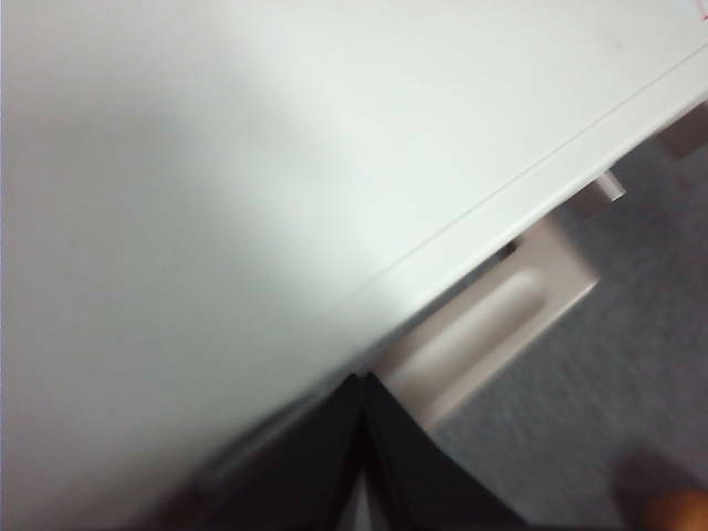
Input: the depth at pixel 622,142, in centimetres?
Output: 14.4 cm
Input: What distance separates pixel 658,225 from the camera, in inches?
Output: 15.3 in
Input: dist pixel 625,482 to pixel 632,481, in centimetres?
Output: 0.5 cm
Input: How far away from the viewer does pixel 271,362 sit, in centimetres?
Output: 11.6 cm
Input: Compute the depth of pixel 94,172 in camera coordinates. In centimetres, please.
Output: 11.5 cm
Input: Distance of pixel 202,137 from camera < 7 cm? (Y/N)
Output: N
